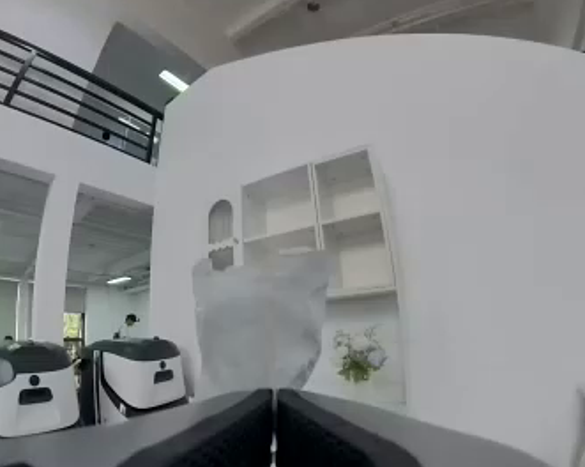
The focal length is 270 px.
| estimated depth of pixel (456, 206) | 113 cm |
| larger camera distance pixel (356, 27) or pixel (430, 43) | pixel (356, 27) |
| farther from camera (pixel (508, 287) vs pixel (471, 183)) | pixel (471, 183) |
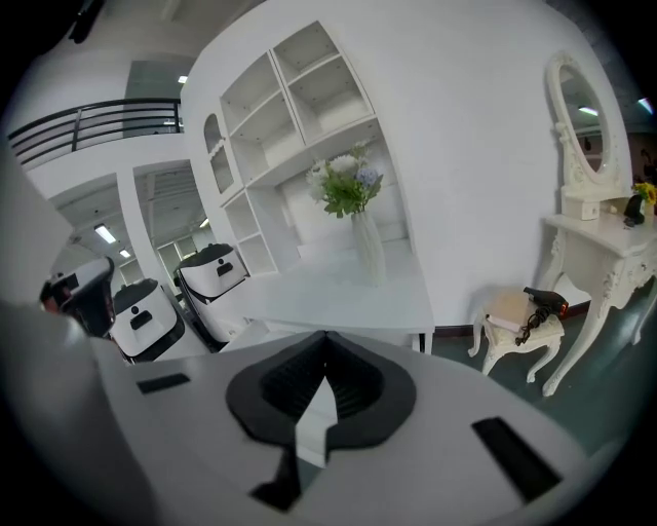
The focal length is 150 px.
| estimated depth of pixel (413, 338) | 28 cm |
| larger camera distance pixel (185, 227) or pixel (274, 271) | pixel (185, 227) |
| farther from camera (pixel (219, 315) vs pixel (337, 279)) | pixel (219, 315) |
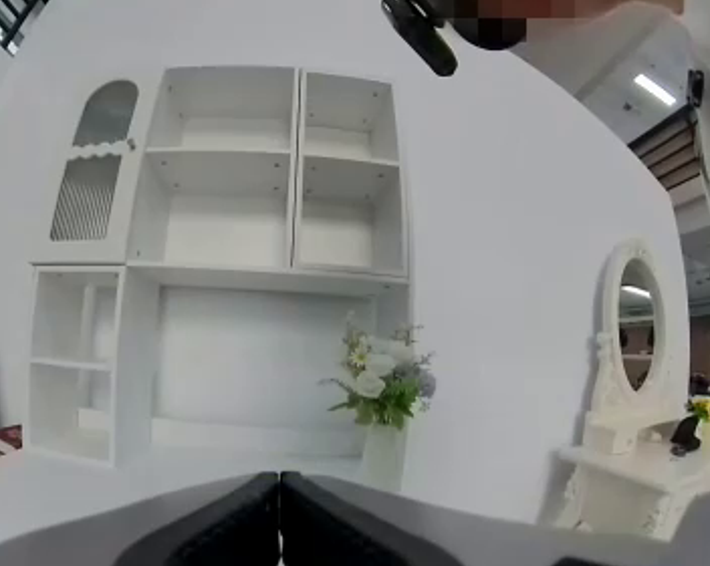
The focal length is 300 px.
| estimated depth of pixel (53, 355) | 55 cm |
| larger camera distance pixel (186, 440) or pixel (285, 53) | pixel (285, 53) |
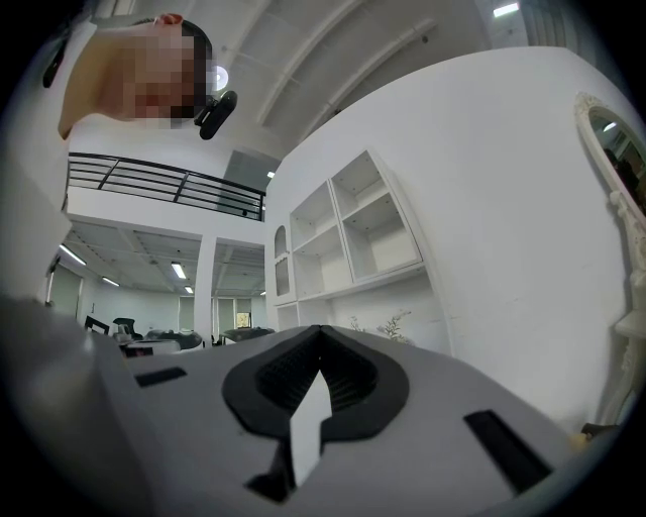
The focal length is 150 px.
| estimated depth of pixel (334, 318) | 102 cm |
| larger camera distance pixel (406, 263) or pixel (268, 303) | pixel (268, 303) |
